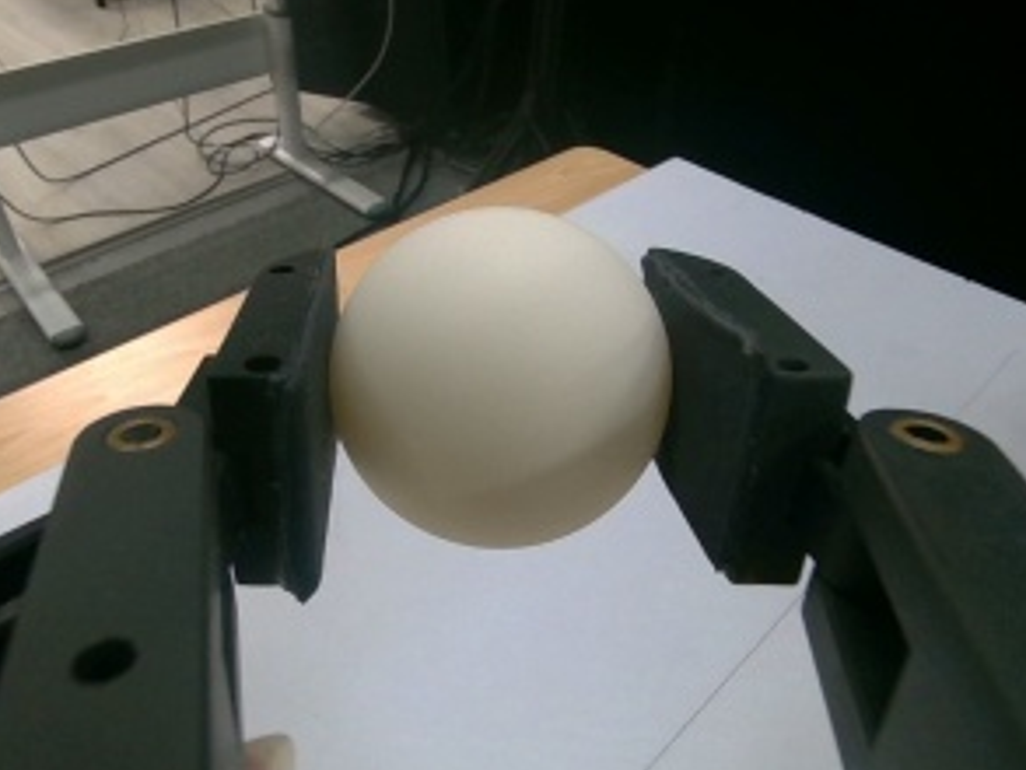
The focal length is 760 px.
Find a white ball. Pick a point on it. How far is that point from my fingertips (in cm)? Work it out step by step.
Where the fingertips would meet: at (473, 344), depth ≈ 10.8 cm
White ball: at (498, 348), depth ≈ 9.7 cm
Forward = object depth − fingertip depth = 9.7 − 10.8 = -1.1 cm
Right of the fingertips ≈ 0.3 cm
Down from the fingertips ≈ 0.1 cm
Total distance = √(forward² + right² + down²) = √((-1.1)² + 0.3² + 0.1²) = 1.1 cm
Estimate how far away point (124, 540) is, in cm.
6.3
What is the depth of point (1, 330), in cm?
160.0
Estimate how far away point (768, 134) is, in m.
1.344
